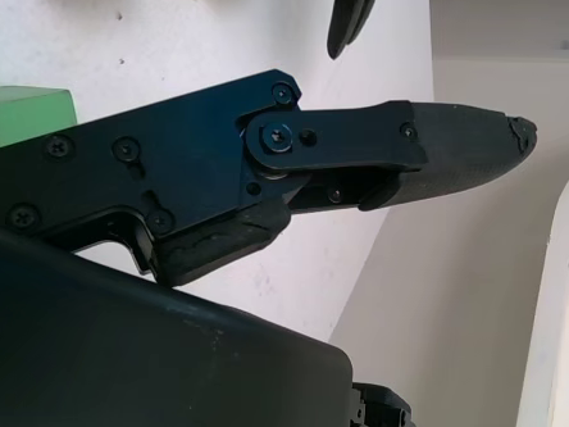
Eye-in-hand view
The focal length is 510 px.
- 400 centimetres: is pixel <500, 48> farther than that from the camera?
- no
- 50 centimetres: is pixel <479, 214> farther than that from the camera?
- yes
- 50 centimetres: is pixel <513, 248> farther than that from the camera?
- yes
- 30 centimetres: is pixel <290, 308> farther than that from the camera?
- yes
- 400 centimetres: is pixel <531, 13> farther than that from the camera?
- no
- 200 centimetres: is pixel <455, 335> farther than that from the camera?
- no
